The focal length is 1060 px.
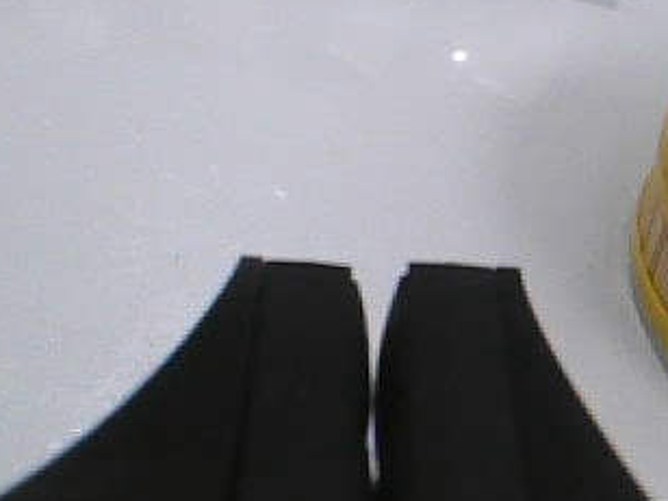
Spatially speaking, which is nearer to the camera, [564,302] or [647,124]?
[564,302]

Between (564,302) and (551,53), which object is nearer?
(564,302)

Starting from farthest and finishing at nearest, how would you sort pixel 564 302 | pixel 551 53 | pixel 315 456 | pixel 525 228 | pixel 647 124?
pixel 551 53
pixel 647 124
pixel 525 228
pixel 564 302
pixel 315 456

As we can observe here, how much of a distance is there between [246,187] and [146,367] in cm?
10.8

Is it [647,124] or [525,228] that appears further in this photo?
[647,124]

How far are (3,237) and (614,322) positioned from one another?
26.7cm

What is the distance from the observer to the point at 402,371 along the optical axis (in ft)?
0.32

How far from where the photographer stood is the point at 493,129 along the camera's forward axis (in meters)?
0.54

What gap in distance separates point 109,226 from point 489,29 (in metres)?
0.25

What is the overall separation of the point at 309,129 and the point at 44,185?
0.425 feet

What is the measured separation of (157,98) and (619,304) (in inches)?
9.87

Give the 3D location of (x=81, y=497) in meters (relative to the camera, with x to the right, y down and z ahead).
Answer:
(-0.017, 0.017, 0.078)

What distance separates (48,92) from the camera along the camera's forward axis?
544 mm

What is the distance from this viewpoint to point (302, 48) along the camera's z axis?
0.58m

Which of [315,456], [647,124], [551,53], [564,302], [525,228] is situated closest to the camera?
[315,456]

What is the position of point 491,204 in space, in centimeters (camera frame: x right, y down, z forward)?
(7.4, -2.1, 50.3)

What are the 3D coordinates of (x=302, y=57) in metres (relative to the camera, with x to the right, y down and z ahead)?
(-0.018, -0.105, 0.575)

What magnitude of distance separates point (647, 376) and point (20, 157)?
0.30m

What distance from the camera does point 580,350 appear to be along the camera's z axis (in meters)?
0.45

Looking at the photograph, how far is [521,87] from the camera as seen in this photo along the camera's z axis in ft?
1.86

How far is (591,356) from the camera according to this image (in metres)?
0.45

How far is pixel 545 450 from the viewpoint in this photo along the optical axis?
0.287 ft

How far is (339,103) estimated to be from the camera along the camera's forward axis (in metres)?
0.55
